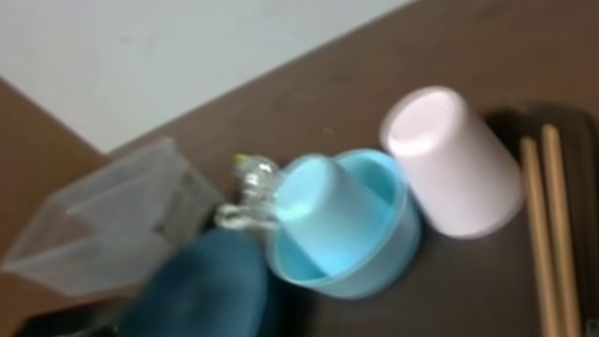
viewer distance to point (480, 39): 445 millimeters.
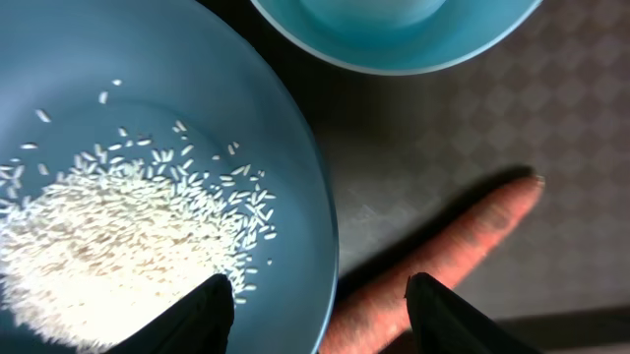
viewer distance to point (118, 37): 137 millimeters.
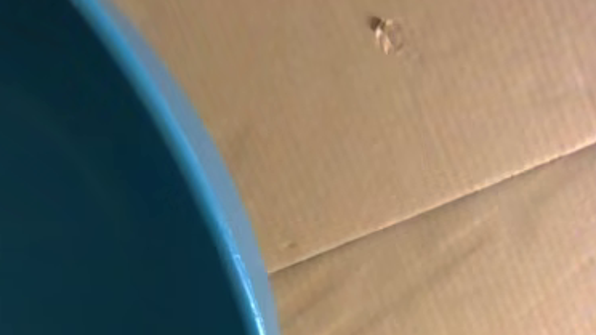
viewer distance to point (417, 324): 328 millimeters.
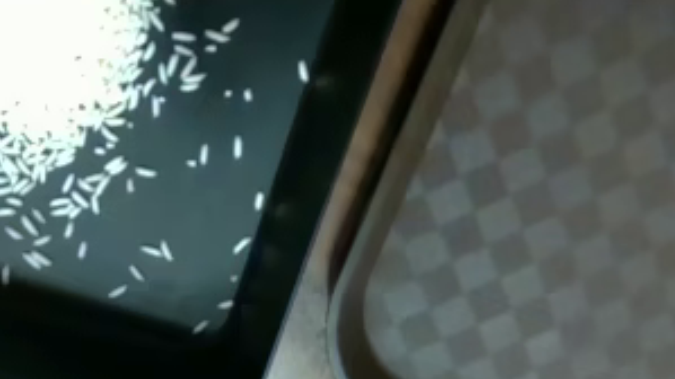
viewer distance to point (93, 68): 209 millimeters.
